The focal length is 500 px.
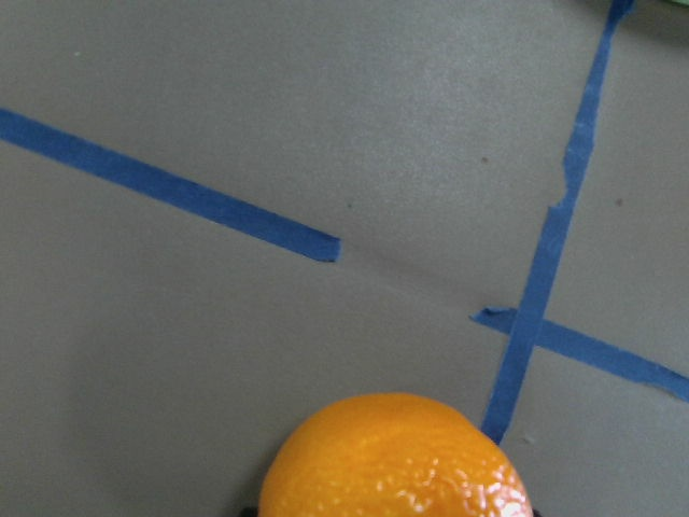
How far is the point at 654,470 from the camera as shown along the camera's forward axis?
18.3 cm

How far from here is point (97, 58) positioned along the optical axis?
166mm

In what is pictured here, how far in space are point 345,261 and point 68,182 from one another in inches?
3.70

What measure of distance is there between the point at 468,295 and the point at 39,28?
172 millimetres

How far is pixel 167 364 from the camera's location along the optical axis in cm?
16.0

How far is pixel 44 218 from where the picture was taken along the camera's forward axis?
159mm

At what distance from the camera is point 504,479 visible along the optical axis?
14.1 cm

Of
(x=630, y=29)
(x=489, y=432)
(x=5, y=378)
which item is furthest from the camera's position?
(x=630, y=29)

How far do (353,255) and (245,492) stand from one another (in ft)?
0.278

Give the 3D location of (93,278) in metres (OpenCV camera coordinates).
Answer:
(-0.081, 0.007, 0.159)

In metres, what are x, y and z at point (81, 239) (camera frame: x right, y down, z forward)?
(-0.085, -0.006, 0.160)

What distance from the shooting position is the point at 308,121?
0.175 m

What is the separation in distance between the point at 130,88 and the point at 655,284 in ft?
0.667

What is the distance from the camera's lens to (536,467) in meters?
0.176

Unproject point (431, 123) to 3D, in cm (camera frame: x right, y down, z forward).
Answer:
(3.1, -4.9, 18.2)

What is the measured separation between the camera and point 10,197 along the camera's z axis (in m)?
0.158

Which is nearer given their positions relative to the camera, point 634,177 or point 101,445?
point 101,445

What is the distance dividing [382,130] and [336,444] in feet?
0.350

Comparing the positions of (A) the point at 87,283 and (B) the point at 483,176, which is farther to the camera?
(B) the point at 483,176

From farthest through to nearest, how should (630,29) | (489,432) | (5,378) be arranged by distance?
(630,29) > (489,432) > (5,378)

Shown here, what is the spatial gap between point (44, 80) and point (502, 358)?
7.16 inches

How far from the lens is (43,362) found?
0.507 feet
